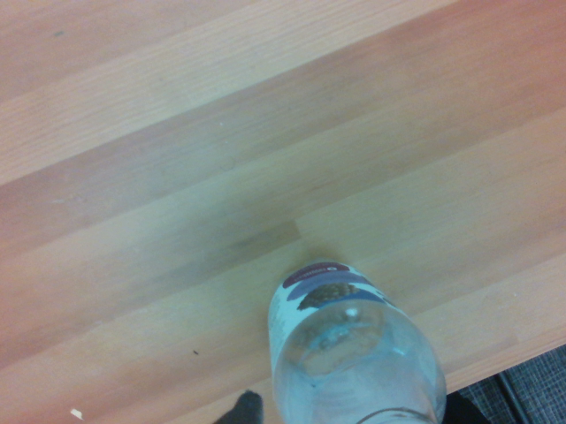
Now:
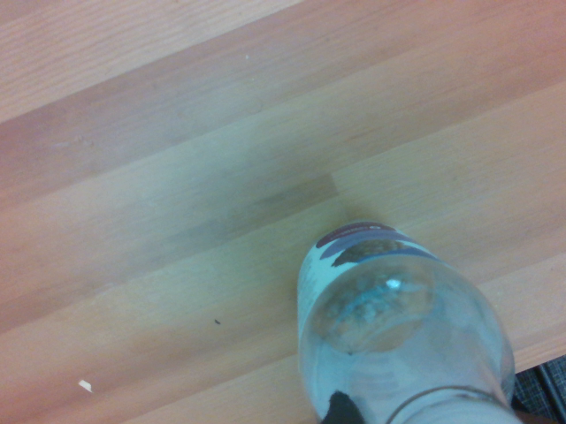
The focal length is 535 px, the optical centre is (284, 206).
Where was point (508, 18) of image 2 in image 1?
[438, 88]
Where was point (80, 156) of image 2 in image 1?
[74, 210]
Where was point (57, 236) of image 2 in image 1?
[54, 280]
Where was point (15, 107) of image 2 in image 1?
[17, 168]
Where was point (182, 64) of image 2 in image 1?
[164, 129]
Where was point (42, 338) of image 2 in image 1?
[38, 373]
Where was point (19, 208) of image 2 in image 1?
[20, 257]
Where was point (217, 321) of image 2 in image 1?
[195, 352]
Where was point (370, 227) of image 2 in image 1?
[328, 269]
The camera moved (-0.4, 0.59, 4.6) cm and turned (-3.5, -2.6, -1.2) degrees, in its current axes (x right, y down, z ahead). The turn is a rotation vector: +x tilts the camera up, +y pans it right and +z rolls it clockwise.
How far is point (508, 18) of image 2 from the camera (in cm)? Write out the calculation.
In image 1: (438, 88)
Lens distortion: small
With the camera's turn undone = (438, 88) rotated by (3.5, 2.6, 1.2) degrees = (470, 55)
Disparity in x = 470 - 508 = -38 px
Pixels from centre = 470 - 284 = 186 px
Depth = (focal length · move right - pixels from centre · move ahead) / disparity = (535 · (-0.4) - 186 · 4.6) / (-38) = (-214 - 855.6) / (-38) = -1069.6 / (-38) = 28.1 cm
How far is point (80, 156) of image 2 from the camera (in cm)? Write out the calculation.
In image 1: (74, 210)
Lens distortion: small
With the camera's turn undone = (74, 210) rotated by (3.5, 2.6, 1.2) degrees = (102, 173)
Disparity in x = 102 - 80 = 22 px
Pixels from centre = 102 - 284 = -182 px
Depth = (focal length · move right - pixels from centre · move ahead) / disparity = (535 · (-0.4) - (-182) · 4.6) / 22 = (-214 - (-837.2)) / 22 = 623.2 / 22 = 28.3 cm
